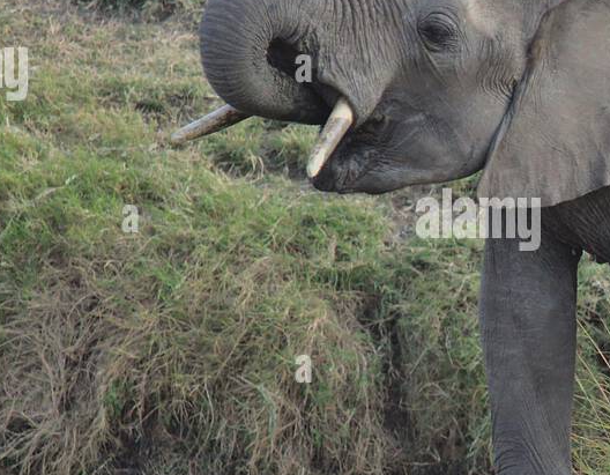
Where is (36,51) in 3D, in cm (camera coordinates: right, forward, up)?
(-195, 3197, 135)

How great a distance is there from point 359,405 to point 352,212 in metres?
2.66

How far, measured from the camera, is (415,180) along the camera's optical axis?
13.8 meters

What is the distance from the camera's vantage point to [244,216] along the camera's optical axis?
26819 mm

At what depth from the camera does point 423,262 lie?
1051 inches

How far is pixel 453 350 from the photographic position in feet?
82.3

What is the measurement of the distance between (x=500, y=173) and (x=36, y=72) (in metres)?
16.5

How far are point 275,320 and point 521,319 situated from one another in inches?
389

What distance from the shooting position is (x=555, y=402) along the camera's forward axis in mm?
15161

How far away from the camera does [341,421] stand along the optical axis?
81.5 ft

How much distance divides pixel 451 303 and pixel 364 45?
12438 mm

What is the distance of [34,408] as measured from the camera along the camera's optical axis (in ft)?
79.6

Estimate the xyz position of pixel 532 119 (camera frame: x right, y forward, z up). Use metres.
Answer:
(0.73, 14.14, 0.38)

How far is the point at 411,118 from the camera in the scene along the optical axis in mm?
13876

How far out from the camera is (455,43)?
45.3 ft

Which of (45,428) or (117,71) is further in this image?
(117,71)

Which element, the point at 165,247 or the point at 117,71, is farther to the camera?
the point at 117,71

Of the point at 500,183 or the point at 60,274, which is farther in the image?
the point at 60,274

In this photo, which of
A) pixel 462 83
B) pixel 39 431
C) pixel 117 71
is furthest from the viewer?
pixel 117 71

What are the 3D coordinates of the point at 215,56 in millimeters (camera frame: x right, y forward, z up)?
(-261, 12799, 529)

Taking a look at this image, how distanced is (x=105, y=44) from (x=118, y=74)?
74.3 inches

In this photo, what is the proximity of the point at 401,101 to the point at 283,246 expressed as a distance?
41.2ft

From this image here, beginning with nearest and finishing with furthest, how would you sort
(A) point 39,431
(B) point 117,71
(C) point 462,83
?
1. (C) point 462,83
2. (A) point 39,431
3. (B) point 117,71
